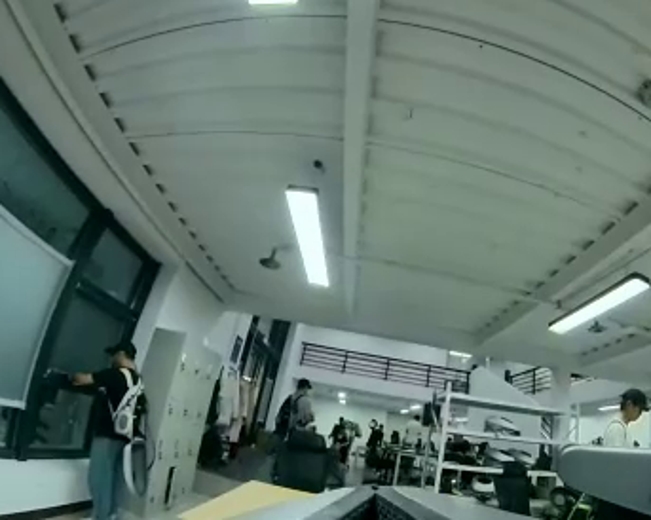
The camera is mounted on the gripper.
[request] Tell me if the point at column 141, row 260 is beyond 7m from the camera.
[reply] Nope.
[request] Find the distance between the table at column 241, row 503 and the camera. I need it in meters.
[reply] 1.07m.
[request] What depth does the camera see the point at column 194, row 179 at? I need it in meters.
[reply] 2.37m.
